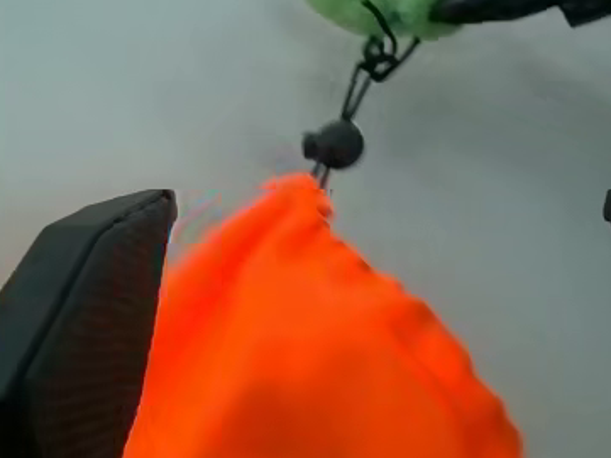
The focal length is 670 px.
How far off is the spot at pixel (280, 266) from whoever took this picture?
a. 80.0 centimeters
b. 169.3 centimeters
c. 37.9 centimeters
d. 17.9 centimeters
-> d
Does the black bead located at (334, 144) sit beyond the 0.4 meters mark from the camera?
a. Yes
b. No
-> b
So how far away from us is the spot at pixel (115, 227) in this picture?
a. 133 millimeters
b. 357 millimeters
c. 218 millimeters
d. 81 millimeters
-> d
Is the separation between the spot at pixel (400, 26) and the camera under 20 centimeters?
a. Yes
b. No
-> b
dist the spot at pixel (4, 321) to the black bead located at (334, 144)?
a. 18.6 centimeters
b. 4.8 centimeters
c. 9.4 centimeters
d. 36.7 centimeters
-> a
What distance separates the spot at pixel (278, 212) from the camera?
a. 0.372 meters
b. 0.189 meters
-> b
